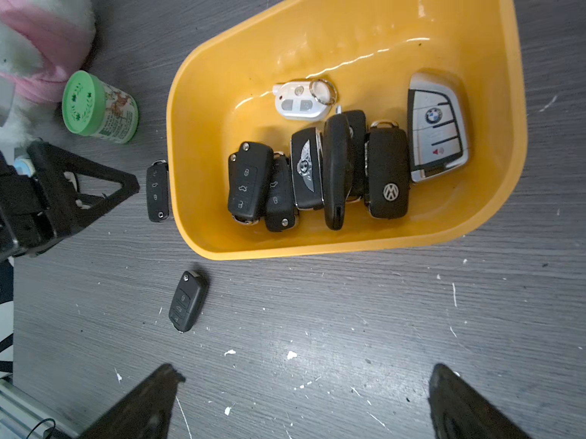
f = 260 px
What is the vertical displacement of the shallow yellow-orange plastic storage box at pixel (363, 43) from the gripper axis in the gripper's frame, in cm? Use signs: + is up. 12
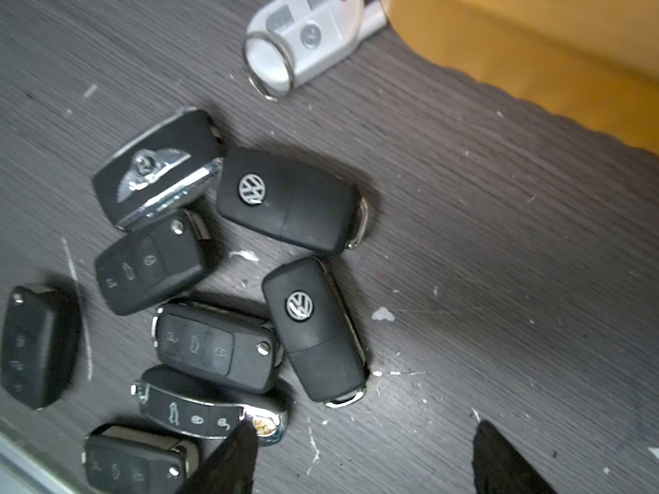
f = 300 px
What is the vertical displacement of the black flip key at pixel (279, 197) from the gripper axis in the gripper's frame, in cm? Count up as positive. 5
